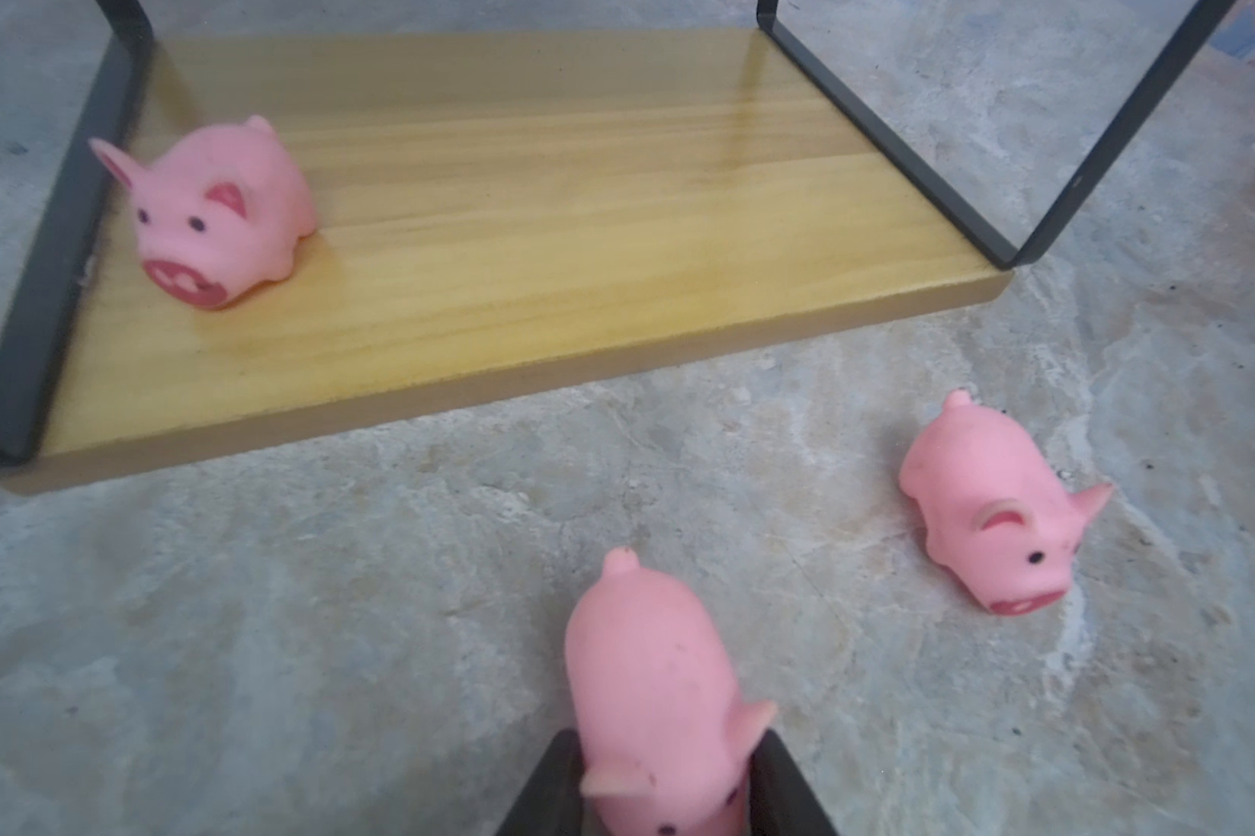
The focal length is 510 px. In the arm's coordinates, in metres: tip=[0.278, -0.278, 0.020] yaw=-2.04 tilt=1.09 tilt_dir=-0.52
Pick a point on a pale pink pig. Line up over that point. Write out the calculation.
Pale pink pig: pixel (659, 709)
Going straight down, the gripper lands at: (660, 759)
Offset right in the image ~ -0.001 m
Offset up in the image ~ 0.005 m
Image right, in the arm's axes = (cos(yaw), sin(yaw)) = (cos(-2.04), sin(-2.04)) = (-0.452, -0.892)
Image up, in the arm's axes = (-sin(yaw), cos(yaw)) = (0.892, -0.452)
Move = offset right * image right + offset up * image up = -0.001 * (-0.452, -0.892) + 0.005 * (0.892, -0.452) = (0.005, -0.001) m
Goal = tip + move = (0.278, -0.278) + (0.005, -0.001) = (0.283, -0.279) m
Distance to move = sqrt(0.005**2 + (-0.001)**2) = 0.005 m
Lined up before moving (within 0.02 m)? 0.005 < 0.02, so yes
